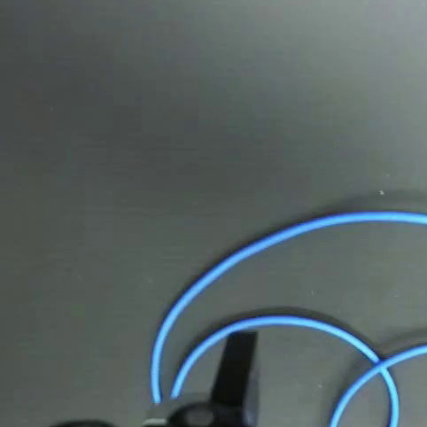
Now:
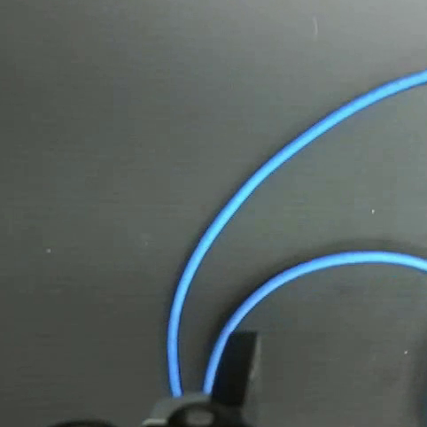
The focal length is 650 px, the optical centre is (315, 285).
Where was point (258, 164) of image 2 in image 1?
[237, 248]
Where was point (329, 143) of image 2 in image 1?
[289, 244]
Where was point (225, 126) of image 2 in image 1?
[218, 220]
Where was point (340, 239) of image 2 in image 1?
[286, 306]
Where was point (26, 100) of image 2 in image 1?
[79, 177]
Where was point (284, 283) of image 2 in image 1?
[242, 328]
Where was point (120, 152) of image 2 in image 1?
[141, 223]
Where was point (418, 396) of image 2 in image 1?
[324, 416]
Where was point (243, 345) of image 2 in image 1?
on the gripper
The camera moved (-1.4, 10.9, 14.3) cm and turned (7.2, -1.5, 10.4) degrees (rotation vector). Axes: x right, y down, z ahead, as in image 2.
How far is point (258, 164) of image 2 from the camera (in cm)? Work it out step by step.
Match in image 1: (237, 248)
Lens distortion: small
Without the rotation = (237, 248) rotated by (-7.2, 1.5, -10.4) degrees = (256, 342)
Parallax in y = 342 - 164 = 178 px
Pixels from centre = 342 - 285 = 57 px
Depth = (focal length * move down - pixels from centre * move ahead) / parallax = (650 * 10.9 - 57 * 14.3) / 178 = (7085 - 815.1) / 178 = 6269.9 / 178 = 35.2 cm
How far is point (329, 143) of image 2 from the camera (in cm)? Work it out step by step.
Match in image 1: (289, 244)
Lens distortion: small
Without the rotation = (289, 244) rotated by (-7.2, 1.5, -10.4) degrees = (306, 329)
Parallax in y = 329 - 143 = 186 px
Pixels from centre = 329 - 285 = 44 px
Depth = (focal length * move down - pixels from centre * move ahead) / parallax = (650 * 10.9 - 44 * 14.3) / 186 = (7085 - 629.2) / 186 = 6455.8 / 186 = 34.7 cm
